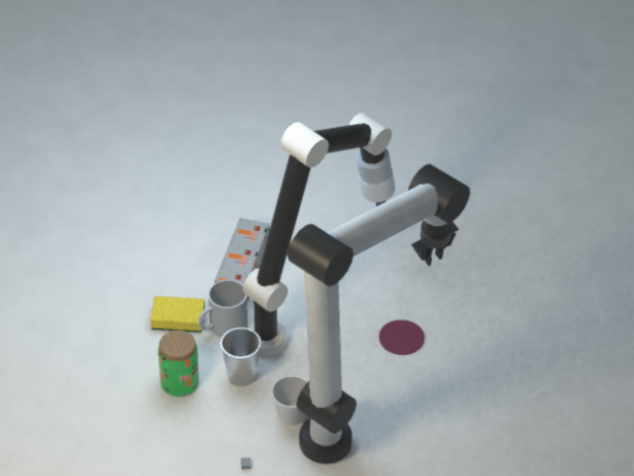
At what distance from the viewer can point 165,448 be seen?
162.02 inches

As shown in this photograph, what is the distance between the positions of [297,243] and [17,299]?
0.986m

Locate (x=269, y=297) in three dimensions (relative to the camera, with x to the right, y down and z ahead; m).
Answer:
(-0.100, 0.125, 4.156)

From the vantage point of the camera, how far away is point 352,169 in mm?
4712

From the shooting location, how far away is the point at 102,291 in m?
4.426

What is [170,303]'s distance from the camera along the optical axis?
4.355m

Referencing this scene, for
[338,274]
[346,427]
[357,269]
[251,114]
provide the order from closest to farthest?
[338,274] → [346,427] → [357,269] → [251,114]

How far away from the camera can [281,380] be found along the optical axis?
4.155 m

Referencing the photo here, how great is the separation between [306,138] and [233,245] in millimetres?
528

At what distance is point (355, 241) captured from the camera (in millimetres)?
3698

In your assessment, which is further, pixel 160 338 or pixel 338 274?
pixel 160 338

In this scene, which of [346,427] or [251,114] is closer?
[346,427]

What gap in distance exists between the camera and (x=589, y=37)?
506.5cm

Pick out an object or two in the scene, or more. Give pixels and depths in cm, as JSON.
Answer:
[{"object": "jar", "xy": [178, 363], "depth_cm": 413.3}]

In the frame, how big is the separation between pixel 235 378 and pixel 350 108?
3.072 feet

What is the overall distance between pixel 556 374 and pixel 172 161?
1.093 meters

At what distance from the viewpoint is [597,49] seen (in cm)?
503.3

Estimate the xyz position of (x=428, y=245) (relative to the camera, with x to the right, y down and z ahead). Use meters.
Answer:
(0.227, 0.015, 3.992)
